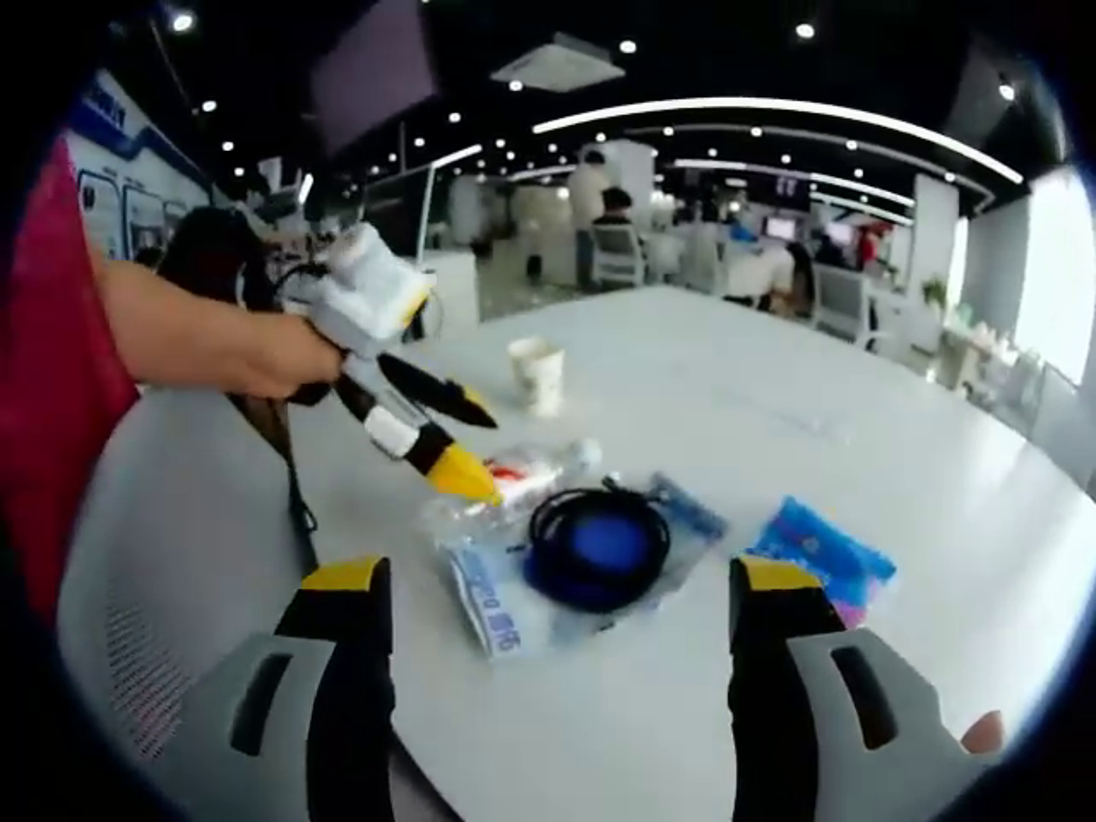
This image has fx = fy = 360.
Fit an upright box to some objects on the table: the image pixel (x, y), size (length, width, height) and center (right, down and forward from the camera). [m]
1. white blue plastic packet: [509, 619]; [0.218, 0.113, 0.024]; [0.035, 0.117, 0.261] m

